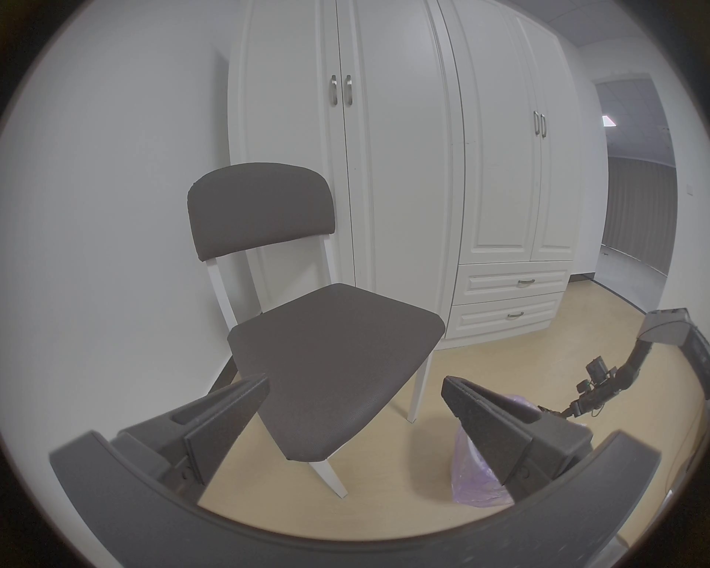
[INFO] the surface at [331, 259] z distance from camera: 0.612 m
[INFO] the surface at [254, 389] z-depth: 0.077 m
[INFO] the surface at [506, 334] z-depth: 0.851 m
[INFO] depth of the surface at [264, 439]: 0.513 m
